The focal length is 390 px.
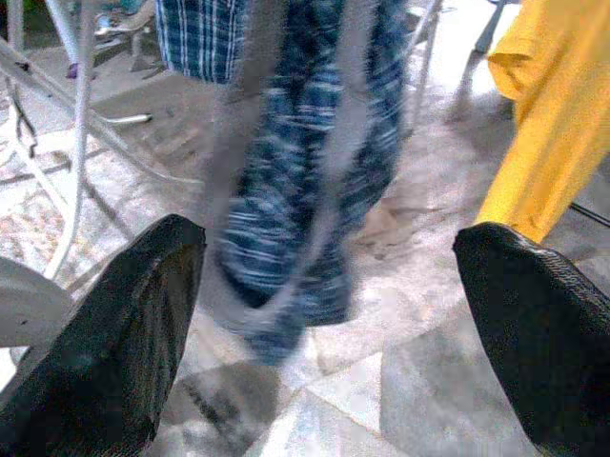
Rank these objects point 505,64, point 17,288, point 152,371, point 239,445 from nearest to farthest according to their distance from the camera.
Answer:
point 152,371
point 17,288
point 505,64
point 239,445

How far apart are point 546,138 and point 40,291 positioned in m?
0.78

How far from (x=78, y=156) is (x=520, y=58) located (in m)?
0.83

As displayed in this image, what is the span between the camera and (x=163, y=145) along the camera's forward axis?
4.001ft

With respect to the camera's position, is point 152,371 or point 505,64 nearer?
point 152,371

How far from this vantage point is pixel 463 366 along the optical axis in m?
0.80

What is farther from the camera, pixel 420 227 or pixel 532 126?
pixel 420 227

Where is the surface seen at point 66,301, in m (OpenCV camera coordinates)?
(-0.284, 0.096, 0.452)

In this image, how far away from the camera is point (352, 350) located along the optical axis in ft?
2.69

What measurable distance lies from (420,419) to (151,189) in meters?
0.89

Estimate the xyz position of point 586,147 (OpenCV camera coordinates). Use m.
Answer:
(0.504, -0.132, 0.684)

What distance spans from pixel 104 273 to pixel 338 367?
2.616 ft

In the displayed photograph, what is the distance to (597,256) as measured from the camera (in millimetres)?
950

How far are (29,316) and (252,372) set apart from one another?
19.63 inches

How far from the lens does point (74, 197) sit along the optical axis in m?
0.82

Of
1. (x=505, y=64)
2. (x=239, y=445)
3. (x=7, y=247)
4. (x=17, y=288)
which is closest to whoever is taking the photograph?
(x=17, y=288)

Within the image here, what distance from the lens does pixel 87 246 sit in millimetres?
963

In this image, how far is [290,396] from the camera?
769mm

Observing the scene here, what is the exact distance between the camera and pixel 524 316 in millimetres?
72

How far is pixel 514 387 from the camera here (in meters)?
0.08

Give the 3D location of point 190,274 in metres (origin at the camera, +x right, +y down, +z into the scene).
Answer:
(-0.026, 0.012, 0.087)

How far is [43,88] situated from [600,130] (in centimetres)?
100.1

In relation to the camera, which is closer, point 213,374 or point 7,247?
point 213,374
